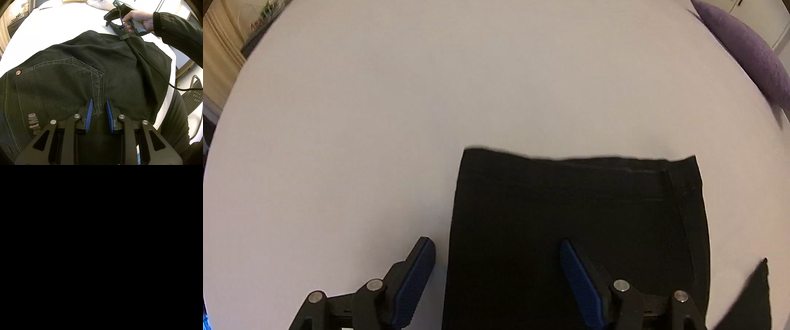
The distance from the surface at <72, 120> to the surface at <100, 88> is 7.9 centimeters.
Looking at the surface at <91, 82> and the surface at <121, 125>, the camera sits closer to the surface at <121, 125>.
As the crow flies, the surface at <91, 82> to the surface at <121, 125> is 8.9 centimeters.
The nearer to the camera, of the surface at <43, 93> and the surface at <72, 120>, is the surface at <72, 120>.
